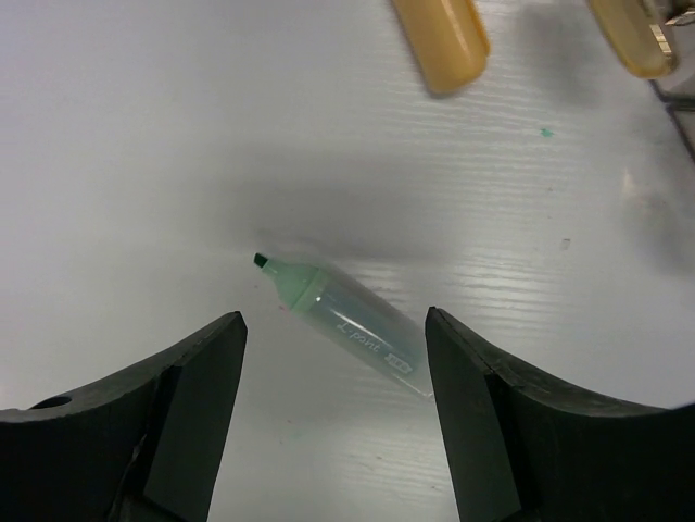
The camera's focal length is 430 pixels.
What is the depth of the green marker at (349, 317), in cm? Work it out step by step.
Actual size ≈ 2.8 cm
Edges: (333, 340), (369, 290)
Apparent size = sqrt((369 - 333)^2 + (340 - 290)^2) = 62 px
Distance = focal length * actual size / apparent size = 430 * 2.8 / 62 = 19.4 cm
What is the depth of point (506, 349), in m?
0.191
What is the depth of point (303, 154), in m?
0.168
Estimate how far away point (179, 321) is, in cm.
20.2
